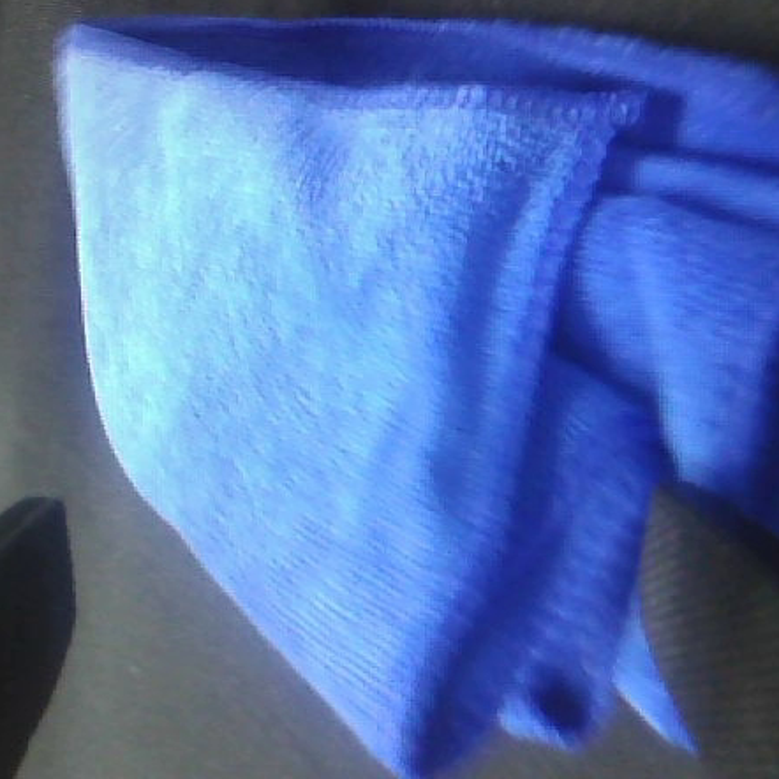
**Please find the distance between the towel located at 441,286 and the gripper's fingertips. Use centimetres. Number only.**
4.5

